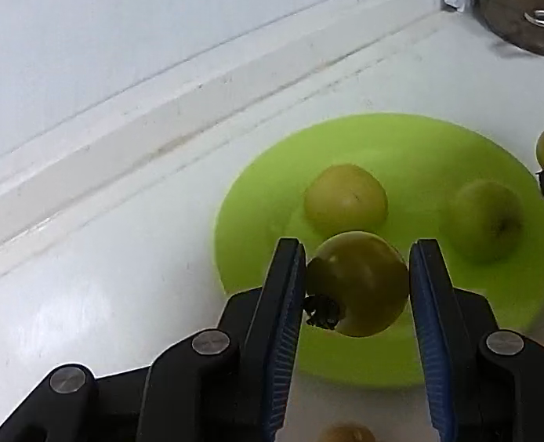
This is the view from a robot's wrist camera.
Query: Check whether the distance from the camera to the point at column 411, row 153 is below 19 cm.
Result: no
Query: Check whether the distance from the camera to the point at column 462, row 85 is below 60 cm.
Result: yes
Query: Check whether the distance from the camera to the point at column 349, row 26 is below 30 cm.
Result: no
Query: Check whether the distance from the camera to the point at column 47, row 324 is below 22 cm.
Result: no
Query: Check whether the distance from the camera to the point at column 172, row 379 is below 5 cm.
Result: no
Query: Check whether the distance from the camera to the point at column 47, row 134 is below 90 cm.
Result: yes
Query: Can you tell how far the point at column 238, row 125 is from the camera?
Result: About 42.2 cm.
